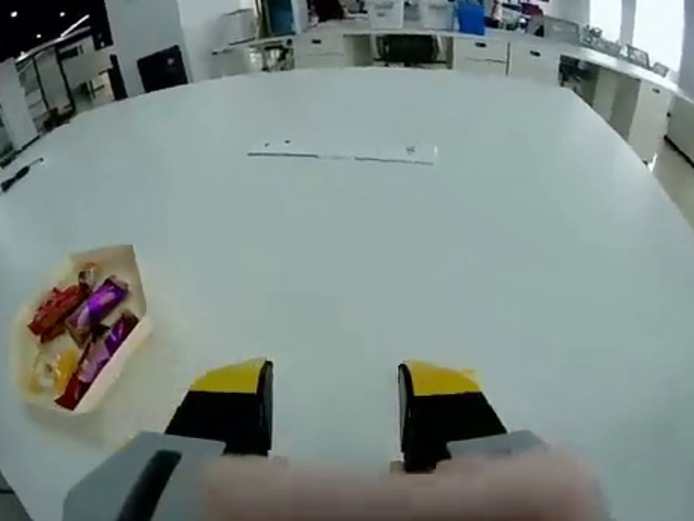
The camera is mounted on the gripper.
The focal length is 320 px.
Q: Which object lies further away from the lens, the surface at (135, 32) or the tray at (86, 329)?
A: The surface at (135, 32).
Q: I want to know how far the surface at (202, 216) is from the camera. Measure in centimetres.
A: Roughly 36.2 cm.
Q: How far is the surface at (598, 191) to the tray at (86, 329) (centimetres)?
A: Roughly 62.9 cm.
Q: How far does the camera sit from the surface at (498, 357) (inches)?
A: Roughly 8.3 in.
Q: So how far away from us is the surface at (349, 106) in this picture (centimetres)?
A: Roughly 59.0 cm.
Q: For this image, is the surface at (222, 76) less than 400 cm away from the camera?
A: Yep.
